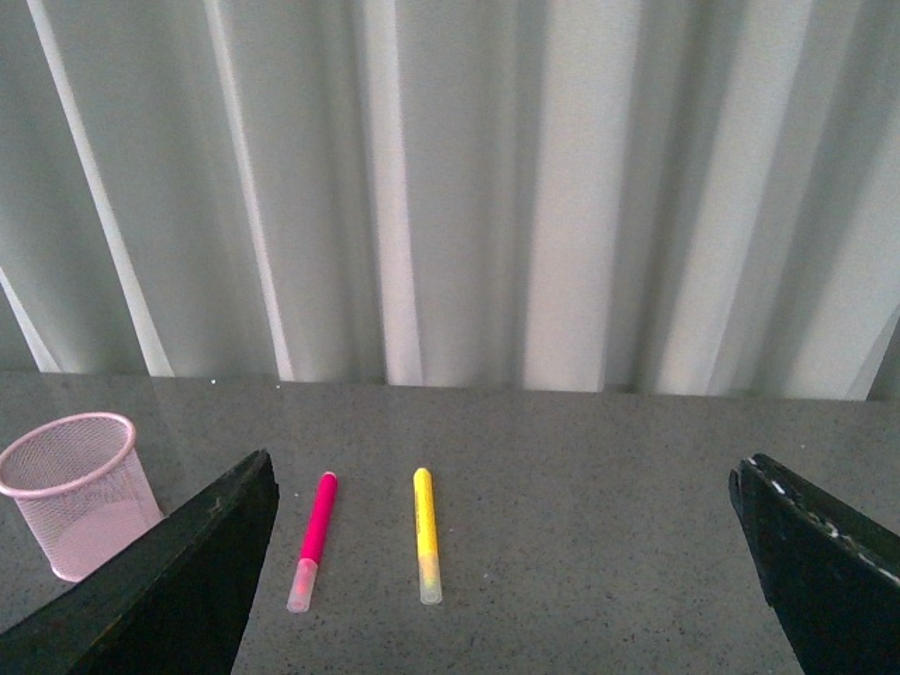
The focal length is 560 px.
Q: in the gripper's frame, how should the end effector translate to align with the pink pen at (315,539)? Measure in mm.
left by 116, down by 287

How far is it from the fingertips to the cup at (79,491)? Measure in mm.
384

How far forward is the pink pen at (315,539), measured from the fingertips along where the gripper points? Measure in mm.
231

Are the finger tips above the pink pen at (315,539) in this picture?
yes

